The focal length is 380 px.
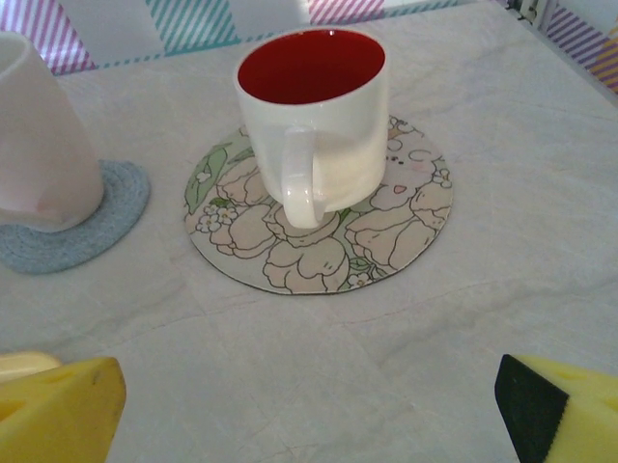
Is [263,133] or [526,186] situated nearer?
[263,133]

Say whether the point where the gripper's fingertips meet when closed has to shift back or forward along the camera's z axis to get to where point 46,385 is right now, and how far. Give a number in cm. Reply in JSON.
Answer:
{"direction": "back", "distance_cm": 1.8}

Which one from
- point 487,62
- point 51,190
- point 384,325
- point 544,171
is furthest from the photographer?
point 487,62

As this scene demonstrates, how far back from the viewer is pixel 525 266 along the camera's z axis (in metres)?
0.202

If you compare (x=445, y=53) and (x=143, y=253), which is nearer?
(x=143, y=253)

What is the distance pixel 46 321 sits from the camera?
0.218 meters

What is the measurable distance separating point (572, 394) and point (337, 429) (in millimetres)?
116

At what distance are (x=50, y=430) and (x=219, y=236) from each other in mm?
173

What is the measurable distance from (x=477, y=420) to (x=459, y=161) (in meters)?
0.165

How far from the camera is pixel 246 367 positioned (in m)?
0.186

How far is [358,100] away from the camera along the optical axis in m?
0.180

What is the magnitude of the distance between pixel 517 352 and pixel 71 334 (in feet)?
0.759

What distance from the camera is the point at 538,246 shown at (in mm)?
208

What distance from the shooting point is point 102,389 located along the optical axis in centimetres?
8.5

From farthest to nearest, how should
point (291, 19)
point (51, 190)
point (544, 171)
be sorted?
point (291, 19), point (544, 171), point (51, 190)

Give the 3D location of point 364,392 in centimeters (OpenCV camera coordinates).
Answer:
(2.7, 7.3, 17.2)

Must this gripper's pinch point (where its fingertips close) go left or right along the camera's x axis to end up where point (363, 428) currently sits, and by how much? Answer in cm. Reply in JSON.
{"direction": "right", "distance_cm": 2.4}

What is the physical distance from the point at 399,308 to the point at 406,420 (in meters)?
0.054

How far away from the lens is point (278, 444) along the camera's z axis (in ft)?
0.535

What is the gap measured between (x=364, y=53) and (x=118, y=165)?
20.3 centimetres

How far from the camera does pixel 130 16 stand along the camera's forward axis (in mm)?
416

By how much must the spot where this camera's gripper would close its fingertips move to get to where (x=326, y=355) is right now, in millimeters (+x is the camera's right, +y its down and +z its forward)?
(9, 25, 92)

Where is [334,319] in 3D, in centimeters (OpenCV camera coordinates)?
(1.6, 4.5, 19.7)

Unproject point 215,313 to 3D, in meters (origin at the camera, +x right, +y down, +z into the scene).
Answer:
(-0.049, 0.044, 0.208)

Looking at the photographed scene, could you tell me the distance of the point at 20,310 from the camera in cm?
22.5

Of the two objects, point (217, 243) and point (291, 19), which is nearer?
point (217, 243)

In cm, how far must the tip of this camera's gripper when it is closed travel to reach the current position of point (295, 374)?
9.4
